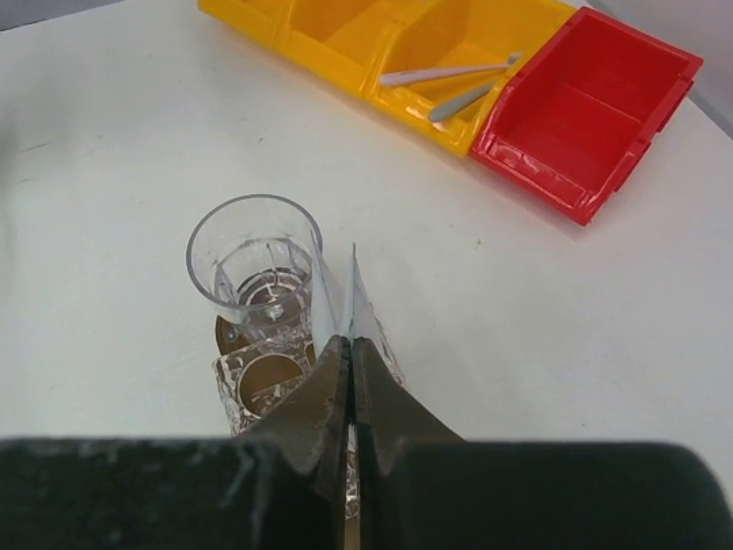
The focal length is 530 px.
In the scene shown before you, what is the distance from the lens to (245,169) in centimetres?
50.6

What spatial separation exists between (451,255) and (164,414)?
0.263m

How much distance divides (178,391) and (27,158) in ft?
0.997

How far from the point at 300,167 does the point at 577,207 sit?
9.89 inches

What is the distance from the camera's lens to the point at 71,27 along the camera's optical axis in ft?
2.012

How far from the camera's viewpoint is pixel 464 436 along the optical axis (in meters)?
0.380

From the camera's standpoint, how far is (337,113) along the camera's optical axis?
54.4 cm

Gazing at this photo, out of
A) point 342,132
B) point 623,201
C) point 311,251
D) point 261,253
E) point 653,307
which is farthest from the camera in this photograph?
point 342,132

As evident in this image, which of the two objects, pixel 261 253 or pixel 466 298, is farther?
pixel 466 298

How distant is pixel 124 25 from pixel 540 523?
72.4cm

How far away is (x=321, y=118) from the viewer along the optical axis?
1.775ft

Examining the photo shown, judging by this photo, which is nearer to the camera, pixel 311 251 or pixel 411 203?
pixel 311 251

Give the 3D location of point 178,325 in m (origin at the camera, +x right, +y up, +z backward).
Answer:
(-0.152, -0.041, -0.422)

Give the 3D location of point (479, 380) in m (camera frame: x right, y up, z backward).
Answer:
(0.086, -0.081, -0.401)

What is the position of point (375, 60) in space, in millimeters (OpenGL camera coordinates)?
(8, 200, -496)

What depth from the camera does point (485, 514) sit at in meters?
0.032

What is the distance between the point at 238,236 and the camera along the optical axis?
0.362 metres

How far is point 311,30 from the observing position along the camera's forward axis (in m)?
0.566

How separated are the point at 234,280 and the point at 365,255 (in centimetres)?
12.3

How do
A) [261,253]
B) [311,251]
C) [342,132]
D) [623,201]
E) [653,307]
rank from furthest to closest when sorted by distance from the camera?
1. [342,132]
2. [623,201]
3. [653,307]
4. [261,253]
5. [311,251]

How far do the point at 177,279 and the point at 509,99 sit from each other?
319mm

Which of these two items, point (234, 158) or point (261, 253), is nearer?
point (261, 253)

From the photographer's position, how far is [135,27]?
2.013 ft
